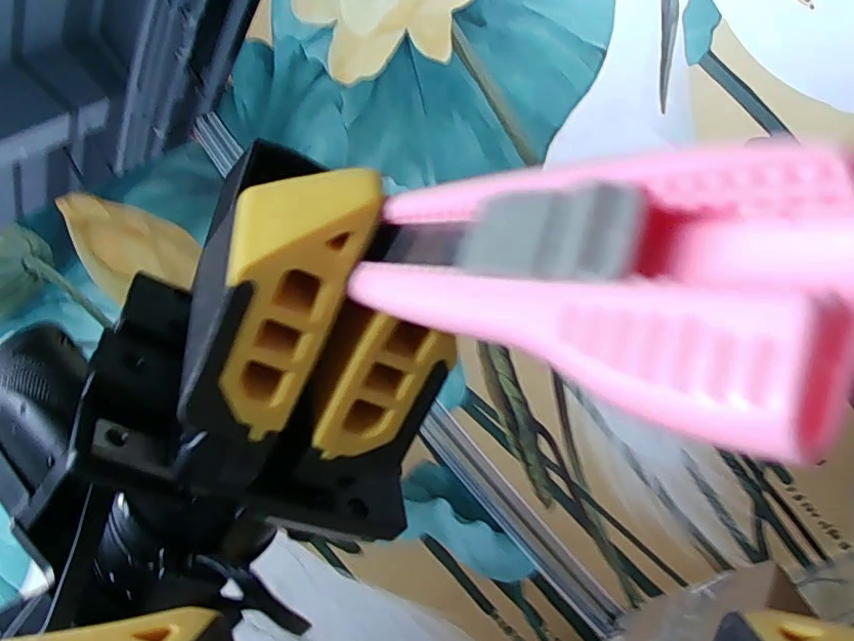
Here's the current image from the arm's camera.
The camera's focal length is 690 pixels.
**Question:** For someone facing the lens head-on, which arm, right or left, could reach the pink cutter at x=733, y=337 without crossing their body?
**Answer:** left

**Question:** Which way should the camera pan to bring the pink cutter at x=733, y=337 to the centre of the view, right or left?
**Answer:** right

